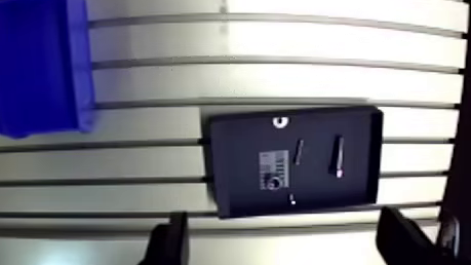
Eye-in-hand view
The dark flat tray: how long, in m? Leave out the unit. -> 0.223
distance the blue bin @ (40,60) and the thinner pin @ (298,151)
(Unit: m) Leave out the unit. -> 0.335
